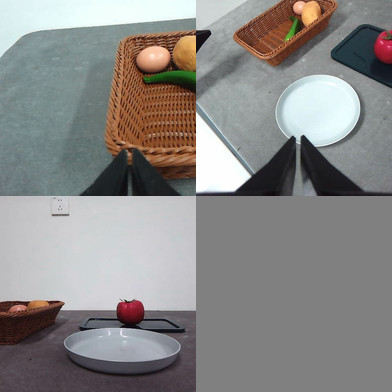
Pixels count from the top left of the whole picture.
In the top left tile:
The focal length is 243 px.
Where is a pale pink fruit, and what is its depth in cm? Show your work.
Position in the image: (154, 59)
Opposite edges: (136, 59), (170, 59)
Size in the image = 170 − 136 = 34 px
Actual size ≈ 5.7 cm
Depth = focal length × actual size / size in the image = 243 × 5.7 / 34 = 40.7 cm
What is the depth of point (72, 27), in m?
0.699
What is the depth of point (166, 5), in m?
0.674
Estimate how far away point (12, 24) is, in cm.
68.8
